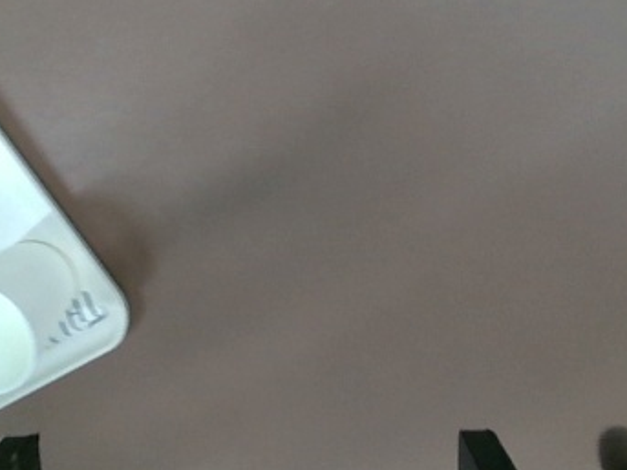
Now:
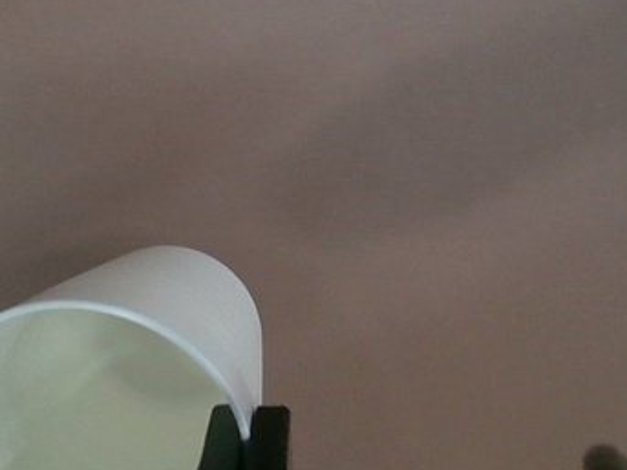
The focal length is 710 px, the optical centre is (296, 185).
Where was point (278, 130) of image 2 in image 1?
[367, 64]
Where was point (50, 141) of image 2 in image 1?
[206, 99]
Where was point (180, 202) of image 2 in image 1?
[303, 129]
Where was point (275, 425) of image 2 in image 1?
on the gripper
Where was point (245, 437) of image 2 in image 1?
on the gripper
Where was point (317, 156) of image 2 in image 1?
[399, 79]
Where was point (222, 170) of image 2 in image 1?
[330, 101]
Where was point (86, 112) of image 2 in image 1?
[227, 74]
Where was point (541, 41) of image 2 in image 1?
out of view
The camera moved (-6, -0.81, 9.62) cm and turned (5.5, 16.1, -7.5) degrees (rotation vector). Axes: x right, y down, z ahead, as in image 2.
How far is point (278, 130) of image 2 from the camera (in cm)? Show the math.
Match in image 1: (367, 64)
Lens distortion: small
With the camera's turn undone = (367, 64) rotated by (-5.5, -16.1, 7.5) degrees = (177, 130)
Disparity in x = 177 − 278 = -101 px
Pixels from centre = 177 − 296 = -119 px
Depth = (focal length × move right − pixels from centre × move ahead) ÷ disparity = (710 × (-6) − (-119) × 9.62) ÷ (-101) = (-4260 − (-1144.78)) ÷ (-101) = -3115.22 ÷ (-101) = 30.8 cm
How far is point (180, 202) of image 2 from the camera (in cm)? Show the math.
Match in image 1: (303, 129)
Lens distortion: small
With the camera's turn undone = (303, 129) rotated by (-5.5, -16.1, 7.5) degrees = (102, 185)
Disparity in x = 102 − 180 = -78 px
Pixels from centre = 102 − 296 = -194 px
Depth = (focal length × move right − pixels from centre × move ahead) ÷ disparity = (710 × (-6) − (-194) × 9.62) ÷ (-78) = (-4260 − (-1866.28)) ÷ (-78) = -2393.72 ÷ (-78) = 30.7 cm
